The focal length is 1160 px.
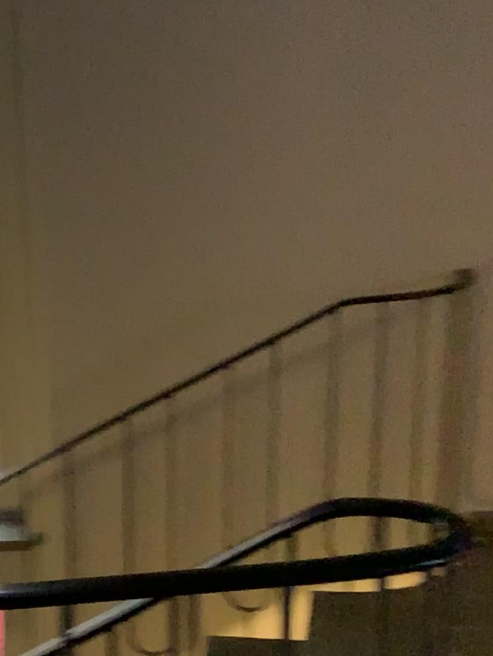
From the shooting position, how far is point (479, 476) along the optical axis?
394cm

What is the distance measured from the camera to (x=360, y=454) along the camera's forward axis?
387 centimetres

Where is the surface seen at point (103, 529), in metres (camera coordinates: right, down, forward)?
(-0.48, 0.68, 3.84)

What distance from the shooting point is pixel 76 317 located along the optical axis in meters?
3.72

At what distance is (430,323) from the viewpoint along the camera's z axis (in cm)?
383

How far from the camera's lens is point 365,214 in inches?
146

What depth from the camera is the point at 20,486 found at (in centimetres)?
387

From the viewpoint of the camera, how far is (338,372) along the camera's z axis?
12.6 ft

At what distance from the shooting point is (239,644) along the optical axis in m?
3.42

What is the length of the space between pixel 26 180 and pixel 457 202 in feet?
4.50

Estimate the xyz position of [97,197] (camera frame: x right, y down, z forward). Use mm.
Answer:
(-468, -410, 3646)

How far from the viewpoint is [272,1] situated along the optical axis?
3.55 metres

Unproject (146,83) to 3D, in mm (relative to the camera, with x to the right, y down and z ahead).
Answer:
(-307, -753, 3581)
